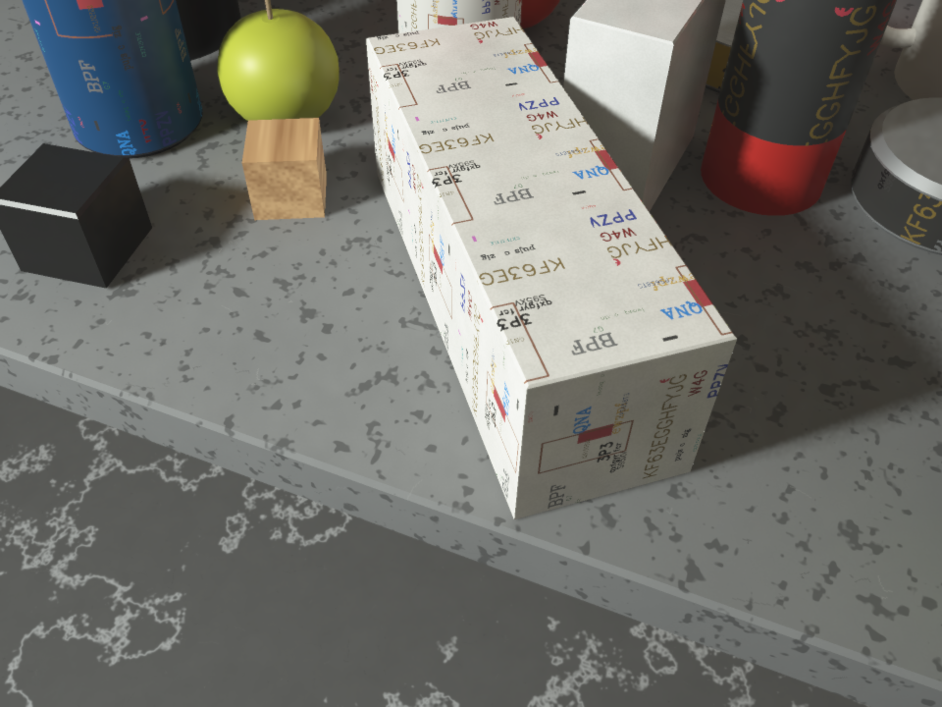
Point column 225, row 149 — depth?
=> Approximately 45.3 centimetres.
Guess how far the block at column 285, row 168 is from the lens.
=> Approximately 39.6 centimetres.
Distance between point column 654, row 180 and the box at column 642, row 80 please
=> Approximately 5.9 centimetres.
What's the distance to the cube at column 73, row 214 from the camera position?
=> Approximately 35.4 centimetres.
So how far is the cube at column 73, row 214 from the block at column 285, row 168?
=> Approximately 9.1 centimetres.
